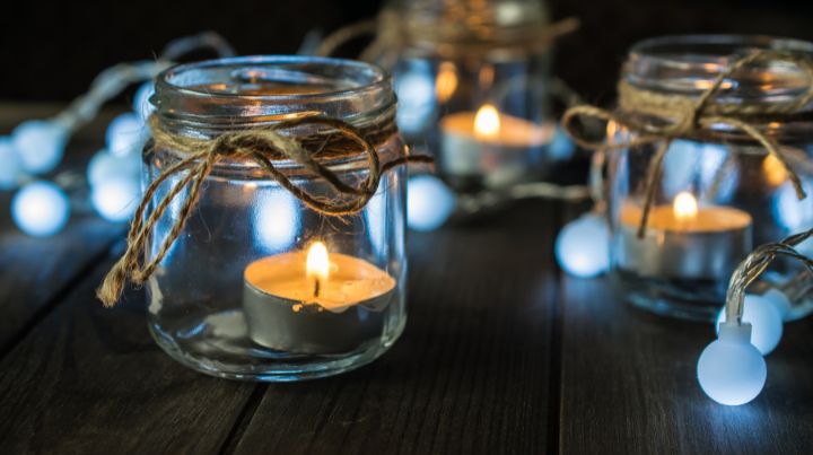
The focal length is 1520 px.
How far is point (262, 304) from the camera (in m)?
0.39
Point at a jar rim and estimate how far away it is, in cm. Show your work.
Location: (270, 89)
Edges: (150, 98), (390, 85)
Size in the image = sqrt((390 - 150)**2 + (98 - 85)**2) = 240 px
Physical size ~ 6.3 cm
Depth = focal length * physical size / size in the image = 1520 * 6.3 / 240 = 39.9 cm
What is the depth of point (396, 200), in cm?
41.6
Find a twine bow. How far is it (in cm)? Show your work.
Location: (238, 149)
Edges: (96, 291), (426, 156)
Size in the image = sqrt((426 - 96)**2 + (291 - 156)**2) = 357 px
Physical size ~ 8.9 cm
Depth = focal length * physical size / size in the image = 1520 * 8.9 / 357 = 37.9 cm
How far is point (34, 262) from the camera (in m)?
0.48
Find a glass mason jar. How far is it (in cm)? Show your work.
Location: (268, 235)
Edges: (279, 57), (279, 379)
Size in the image = 379 - 57 = 322 px
Physical size ~ 8.5 cm
Depth = focal length * physical size / size in the image = 1520 * 8.5 / 322 = 40.1 cm
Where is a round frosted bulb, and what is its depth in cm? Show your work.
Location: (732, 367)
Edges: (731, 404), (733, 325)
Size in the image = sqrt((733 - 731)**2 + (404 - 325)**2) = 79 px
Physical size ~ 2.0 cm
Depth = focal length * physical size / size in the image = 1520 * 2.0 / 79 = 38.5 cm
